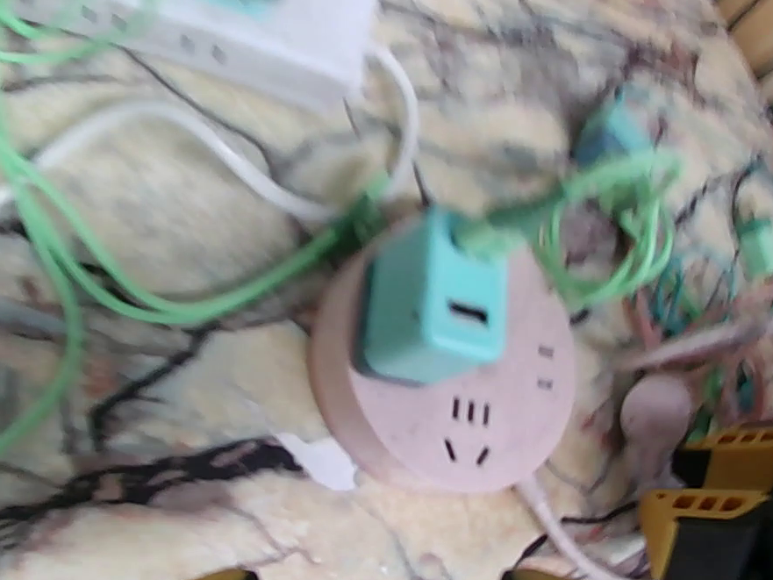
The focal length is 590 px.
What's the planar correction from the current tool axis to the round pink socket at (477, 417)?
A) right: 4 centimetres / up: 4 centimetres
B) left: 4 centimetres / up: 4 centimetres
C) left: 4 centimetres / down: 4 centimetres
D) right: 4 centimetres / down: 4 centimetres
D) right: 4 centimetres / down: 4 centimetres
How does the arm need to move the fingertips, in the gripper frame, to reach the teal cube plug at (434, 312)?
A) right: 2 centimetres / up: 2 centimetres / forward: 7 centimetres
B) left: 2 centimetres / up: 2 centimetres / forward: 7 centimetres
A) right: 2 centimetres / up: 2 centimetres / forward: 7 centimetres
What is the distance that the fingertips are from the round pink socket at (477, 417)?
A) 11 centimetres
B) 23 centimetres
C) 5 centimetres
A) 11 centimetres
